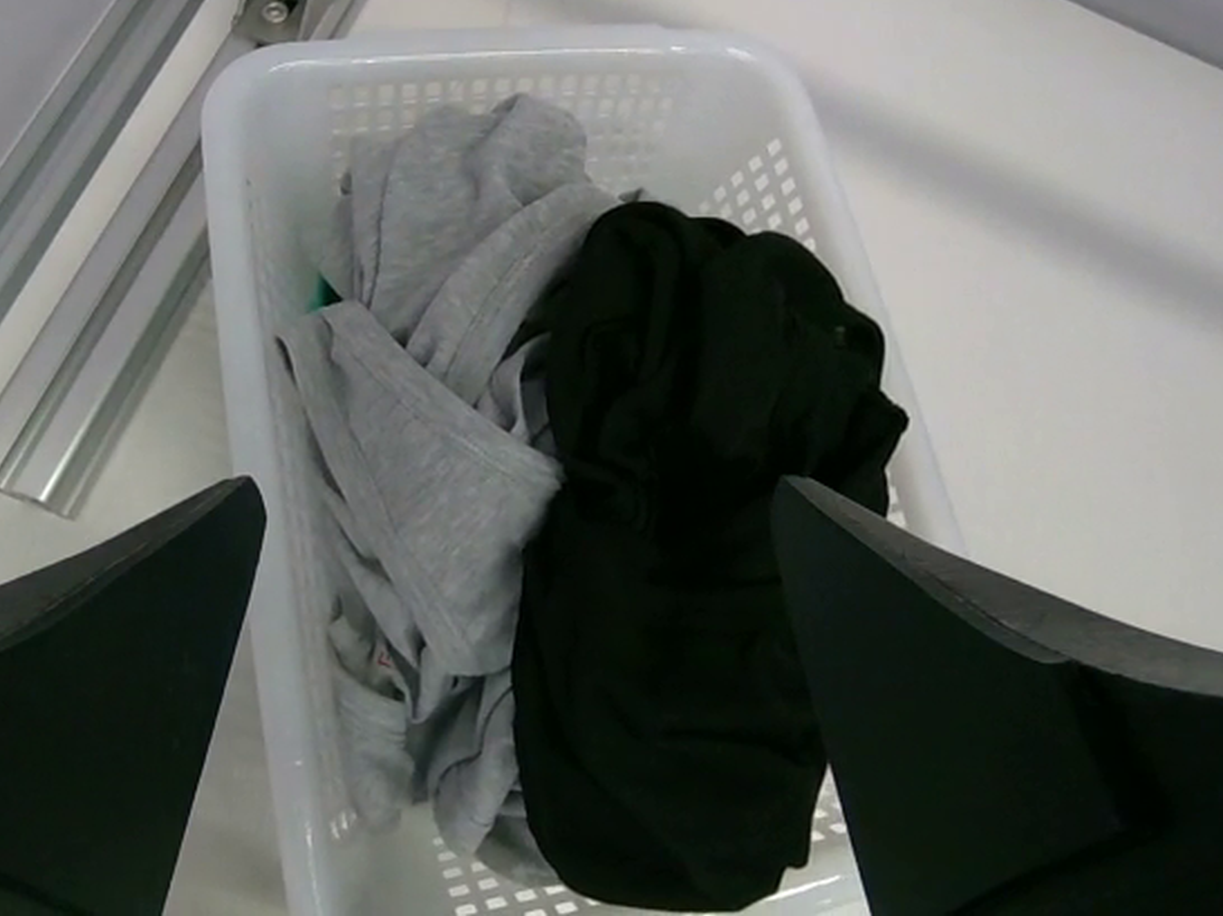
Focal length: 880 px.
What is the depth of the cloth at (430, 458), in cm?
33.4
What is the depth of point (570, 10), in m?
0.524
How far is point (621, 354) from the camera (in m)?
0.278
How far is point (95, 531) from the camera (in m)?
0.381
